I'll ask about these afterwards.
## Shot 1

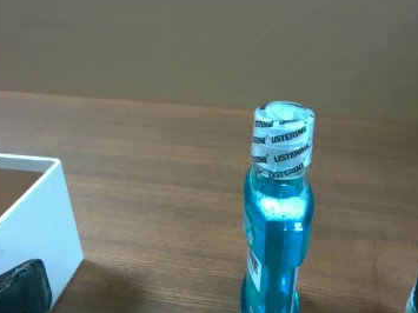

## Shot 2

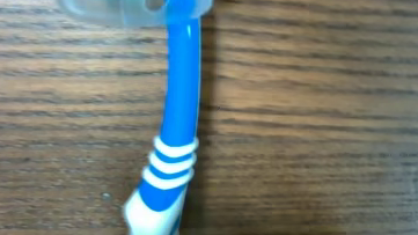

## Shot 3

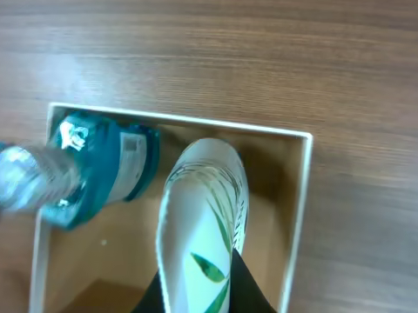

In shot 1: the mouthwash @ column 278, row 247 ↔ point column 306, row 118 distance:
7 cm
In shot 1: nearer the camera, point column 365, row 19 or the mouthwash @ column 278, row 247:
The mouthwash @ column 278, row 247
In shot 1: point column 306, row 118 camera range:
18 cm
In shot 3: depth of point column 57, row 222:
18 cm
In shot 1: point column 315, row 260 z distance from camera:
34 cm
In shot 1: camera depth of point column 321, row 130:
56 cm
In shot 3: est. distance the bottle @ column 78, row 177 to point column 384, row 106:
28 cm
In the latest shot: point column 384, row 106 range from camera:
27 cm
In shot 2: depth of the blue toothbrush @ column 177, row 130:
7 cm
